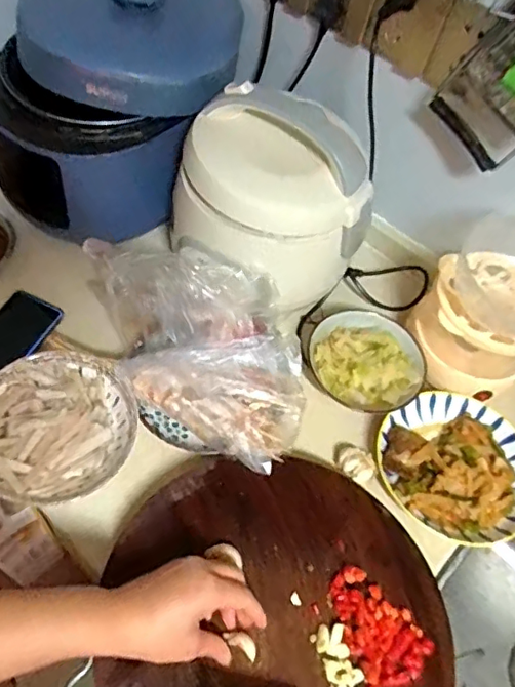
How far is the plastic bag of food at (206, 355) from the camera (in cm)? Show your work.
Edges: (88, 239), (268, 473)
Real span ≈ 32.1 cm
Span in pixels = √((268 - 88)² + (473 - 239)²) = 295 px
Focal length ≈ 570 px
Depth = focal length × real span / span in pixels = 570 × 32.1 / 295 = 62.0 cm
